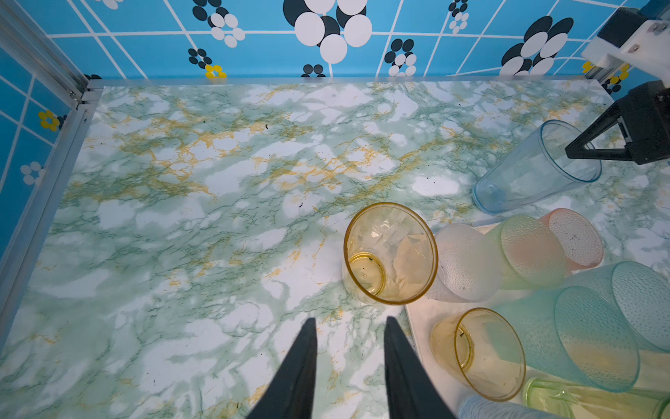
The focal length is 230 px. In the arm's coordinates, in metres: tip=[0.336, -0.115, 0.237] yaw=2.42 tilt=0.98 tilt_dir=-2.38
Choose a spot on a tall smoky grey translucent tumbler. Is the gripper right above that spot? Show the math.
Tall smoky grey translucent tumbler: pixel (536, 172)
Where the gripper would land: (323, 334)
Offset right in the image ~ 0.240 m
Offset up in the image ~ 0.155 m
Image right, in the arm's axes = (cos(yaw), sin(yaw)) = (cos(2.42), sin(2.42)) = (-0.751, 0.661)
Image up, in the arm's axes = (-sin(yaw), cos(yaw)) = (-0.661, -0.751)
Move = offset right * image right + offset up * image up = 0.240 * (-0.751, 0.661) + 0.155 * (-0.661, -0.751) = (-0.283, 0.042) m
Goal = tip + move = (0.336, -0.115) + (-0.283, 0.042) = (0.053, -0.073) m
Length of the move = sqrt((-0.283)**2 + 0.042**2) = 0.286 m
Lined up (within 0.02 m)? 0.286 >= 0.02, so no
